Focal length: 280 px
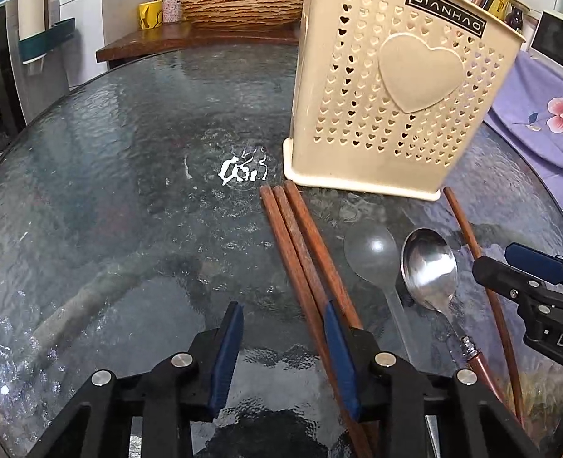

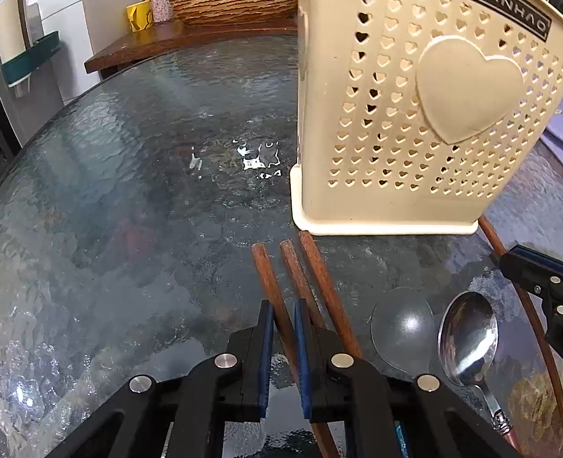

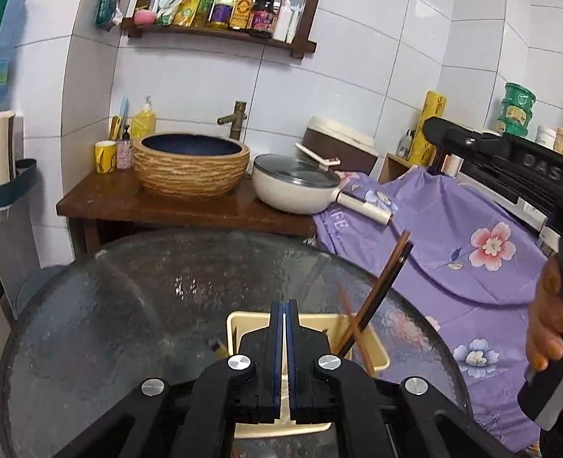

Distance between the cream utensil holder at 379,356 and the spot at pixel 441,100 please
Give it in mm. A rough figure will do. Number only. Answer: 1198
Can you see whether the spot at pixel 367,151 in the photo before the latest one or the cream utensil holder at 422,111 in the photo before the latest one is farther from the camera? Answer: spot at pixel 367,151 in the photo before the latest one
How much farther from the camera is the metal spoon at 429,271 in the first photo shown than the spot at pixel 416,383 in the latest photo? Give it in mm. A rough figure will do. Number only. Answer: 75
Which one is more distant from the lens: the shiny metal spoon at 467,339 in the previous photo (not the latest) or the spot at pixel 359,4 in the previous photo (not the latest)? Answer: shiny metal spoon at 467,339 in the previous photo (not the latest)
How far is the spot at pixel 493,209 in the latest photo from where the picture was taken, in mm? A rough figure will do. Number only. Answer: 745
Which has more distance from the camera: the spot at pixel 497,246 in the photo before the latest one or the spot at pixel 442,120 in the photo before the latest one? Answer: spot at pixel 497,246 in the photo before the latest one
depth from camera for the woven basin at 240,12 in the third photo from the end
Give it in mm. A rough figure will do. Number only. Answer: 540
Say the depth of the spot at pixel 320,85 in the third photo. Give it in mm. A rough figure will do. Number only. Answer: 1065
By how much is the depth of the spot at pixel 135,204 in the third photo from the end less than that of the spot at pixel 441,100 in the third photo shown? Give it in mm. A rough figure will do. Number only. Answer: 821
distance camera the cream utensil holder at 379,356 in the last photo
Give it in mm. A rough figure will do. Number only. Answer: 233
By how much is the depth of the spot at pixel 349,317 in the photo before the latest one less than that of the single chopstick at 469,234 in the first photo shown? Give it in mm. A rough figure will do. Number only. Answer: 49
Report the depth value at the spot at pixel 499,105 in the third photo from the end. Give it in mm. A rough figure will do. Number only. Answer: 539
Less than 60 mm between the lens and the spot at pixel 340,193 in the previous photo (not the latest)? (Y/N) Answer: N
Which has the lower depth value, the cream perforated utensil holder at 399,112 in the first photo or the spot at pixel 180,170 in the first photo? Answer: cream perforated utensil holder at 399,112 in the first photo
